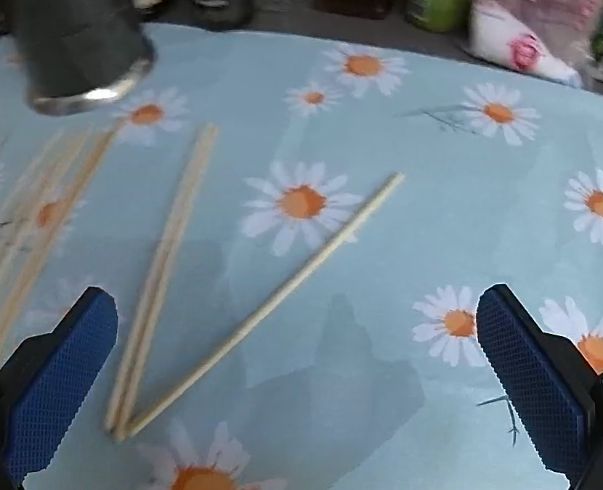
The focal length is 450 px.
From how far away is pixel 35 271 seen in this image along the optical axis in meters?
0.216

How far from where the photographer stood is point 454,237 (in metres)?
0.227

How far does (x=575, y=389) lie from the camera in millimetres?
70

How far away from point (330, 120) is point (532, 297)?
0.539 ft

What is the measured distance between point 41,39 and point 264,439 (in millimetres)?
280

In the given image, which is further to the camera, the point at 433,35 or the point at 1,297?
the point at 433,35

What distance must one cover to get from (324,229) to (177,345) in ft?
0.310

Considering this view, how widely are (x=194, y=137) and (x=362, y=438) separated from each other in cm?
20.1

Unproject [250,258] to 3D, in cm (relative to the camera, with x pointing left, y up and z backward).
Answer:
(2.5, -0.7, -22.3)

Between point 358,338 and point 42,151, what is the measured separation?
24.1 centimetres

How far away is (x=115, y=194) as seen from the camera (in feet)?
0.810

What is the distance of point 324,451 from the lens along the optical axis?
0.170m

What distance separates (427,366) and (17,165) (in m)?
0.284

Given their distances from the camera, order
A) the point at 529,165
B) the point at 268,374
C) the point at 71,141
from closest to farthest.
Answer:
the point at 268,374 → the point at 529,165 → the point at 71,141

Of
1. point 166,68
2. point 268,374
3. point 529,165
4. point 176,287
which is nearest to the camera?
point 268,374

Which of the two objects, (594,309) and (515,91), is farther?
(515,91)

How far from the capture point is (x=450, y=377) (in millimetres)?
186

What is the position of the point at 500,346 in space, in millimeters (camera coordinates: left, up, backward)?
(-49, -27, -102)

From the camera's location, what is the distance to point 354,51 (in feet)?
1.056

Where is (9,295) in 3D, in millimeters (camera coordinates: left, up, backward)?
(158, -35, -207)

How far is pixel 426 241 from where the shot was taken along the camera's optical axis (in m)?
0.226

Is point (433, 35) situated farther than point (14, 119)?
Yes

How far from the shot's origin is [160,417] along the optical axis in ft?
0.581
